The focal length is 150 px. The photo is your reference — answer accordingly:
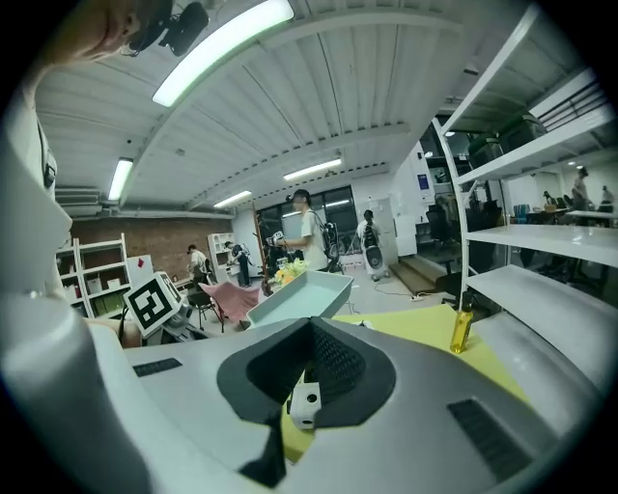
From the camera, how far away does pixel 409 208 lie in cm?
358.0

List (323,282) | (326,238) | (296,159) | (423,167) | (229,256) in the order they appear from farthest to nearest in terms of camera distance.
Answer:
(229,256) → (423,167) → (296,159) → (326,238) → (323,282)

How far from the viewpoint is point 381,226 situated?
3.47 meters

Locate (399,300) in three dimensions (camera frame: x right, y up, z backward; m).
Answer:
(1.368, -0.842, -1.959)

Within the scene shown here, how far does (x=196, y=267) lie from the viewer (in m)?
3.00

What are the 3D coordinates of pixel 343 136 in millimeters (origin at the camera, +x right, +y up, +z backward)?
(576, 1901, -2152)

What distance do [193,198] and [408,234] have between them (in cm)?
577.6

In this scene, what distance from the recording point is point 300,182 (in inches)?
165.19

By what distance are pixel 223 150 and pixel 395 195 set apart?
4.19 meters

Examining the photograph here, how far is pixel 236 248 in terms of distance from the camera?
4.15 m

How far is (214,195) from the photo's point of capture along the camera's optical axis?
3.08 metres

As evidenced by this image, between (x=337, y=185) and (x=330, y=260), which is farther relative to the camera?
(x=337, y=185)

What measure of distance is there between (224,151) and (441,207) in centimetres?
475.4

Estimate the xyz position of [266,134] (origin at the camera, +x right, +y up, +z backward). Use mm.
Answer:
(-666, 1723, -1885)

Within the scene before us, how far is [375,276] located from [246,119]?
3.53 meters

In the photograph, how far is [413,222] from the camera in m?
3.23

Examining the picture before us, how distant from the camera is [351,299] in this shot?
2.42 metres

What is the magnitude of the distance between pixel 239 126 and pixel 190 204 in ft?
9.80

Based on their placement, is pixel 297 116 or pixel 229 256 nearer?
pixel 297 116

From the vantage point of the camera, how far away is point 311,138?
219.2 cm

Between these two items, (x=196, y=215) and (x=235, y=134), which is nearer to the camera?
(x=235, y=134)

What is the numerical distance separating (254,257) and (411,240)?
4654 millimetres

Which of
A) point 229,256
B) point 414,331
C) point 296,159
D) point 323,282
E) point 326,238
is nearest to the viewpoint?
point 323,282
